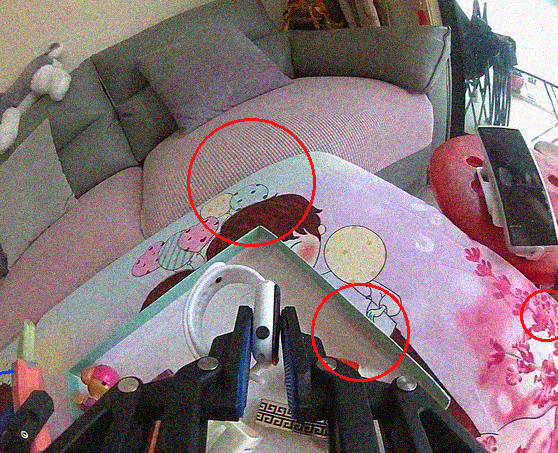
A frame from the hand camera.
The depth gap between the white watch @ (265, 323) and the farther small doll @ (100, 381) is 6.9 cm.
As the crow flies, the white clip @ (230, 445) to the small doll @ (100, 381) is 15.0 cm.
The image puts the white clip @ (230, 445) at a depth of 12.3 cm.
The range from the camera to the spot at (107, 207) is 56.1 cm.
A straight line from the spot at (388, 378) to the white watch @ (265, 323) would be 11.0 cm long.
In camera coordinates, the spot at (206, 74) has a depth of 70.3 cm.
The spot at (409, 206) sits 26.8 cm from the camera.
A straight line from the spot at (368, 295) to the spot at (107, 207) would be 63.2 cm long.
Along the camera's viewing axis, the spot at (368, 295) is 20.6 cm out.
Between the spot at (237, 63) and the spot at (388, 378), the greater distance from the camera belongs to the spot at (237, 63).
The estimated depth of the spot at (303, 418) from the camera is 6.2 cm.
